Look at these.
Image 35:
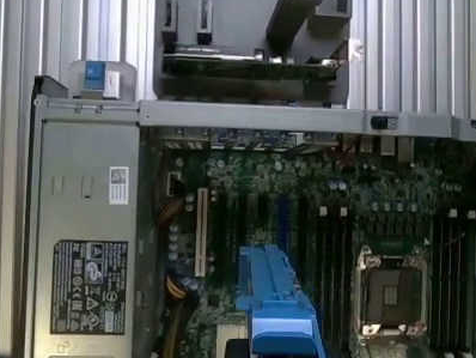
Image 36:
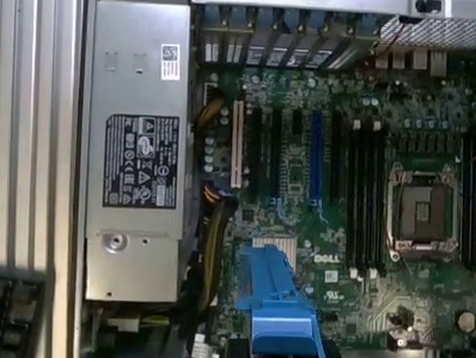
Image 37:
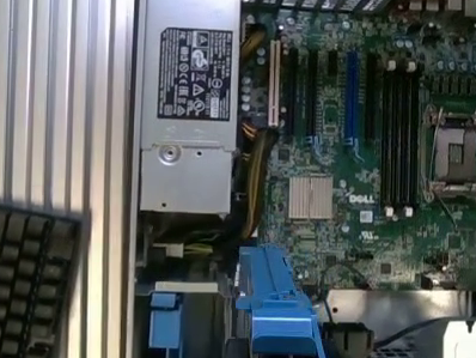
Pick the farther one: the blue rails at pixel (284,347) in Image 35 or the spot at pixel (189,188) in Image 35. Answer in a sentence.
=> The spot at pixel (189,188) in Image 35 is farther.
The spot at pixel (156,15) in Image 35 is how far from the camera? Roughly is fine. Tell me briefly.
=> Looks like 49 centimetres.
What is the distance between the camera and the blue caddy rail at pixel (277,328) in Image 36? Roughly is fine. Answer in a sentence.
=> Its depth is about 12 centimetres.
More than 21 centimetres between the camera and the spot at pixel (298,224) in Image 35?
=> Yep
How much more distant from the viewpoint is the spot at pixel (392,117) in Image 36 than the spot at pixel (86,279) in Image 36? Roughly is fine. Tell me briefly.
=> by 16 centimetres
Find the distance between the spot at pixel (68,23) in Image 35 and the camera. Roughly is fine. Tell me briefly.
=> Somewhere near 49 centimetres.
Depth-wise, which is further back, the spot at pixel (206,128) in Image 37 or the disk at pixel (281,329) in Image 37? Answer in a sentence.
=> It would be the spot at pixel (206,128) in Image 37.
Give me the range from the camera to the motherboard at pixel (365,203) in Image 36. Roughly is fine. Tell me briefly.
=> Roughly 48 centimetres from the viewpoint.
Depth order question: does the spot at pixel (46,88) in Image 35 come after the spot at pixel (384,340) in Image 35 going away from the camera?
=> Nope
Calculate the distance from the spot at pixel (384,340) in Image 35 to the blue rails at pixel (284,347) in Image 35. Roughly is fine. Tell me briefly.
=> 41 centimetres
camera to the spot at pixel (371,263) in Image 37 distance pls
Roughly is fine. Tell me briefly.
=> Roughly 48 centimetres from the viewpoint.
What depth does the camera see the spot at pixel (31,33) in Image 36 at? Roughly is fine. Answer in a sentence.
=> That's 49 centimetres.
